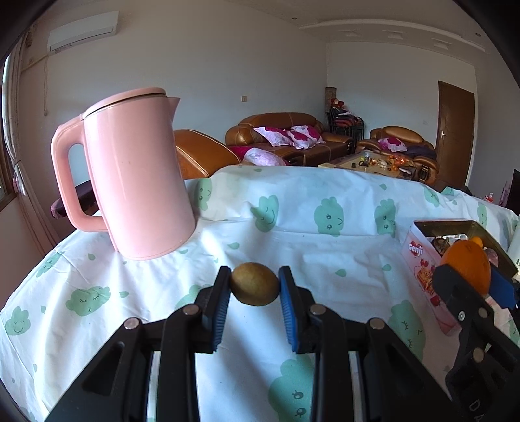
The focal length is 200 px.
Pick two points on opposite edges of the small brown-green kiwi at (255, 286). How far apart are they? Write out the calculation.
Real size ≈ 2.5 cm
Endpoints: (255, 262), (255, 306)
Size in pixels = 306 - 262 = 44 px
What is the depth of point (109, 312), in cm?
15.9
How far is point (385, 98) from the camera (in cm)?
281.4
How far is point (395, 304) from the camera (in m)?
0.153
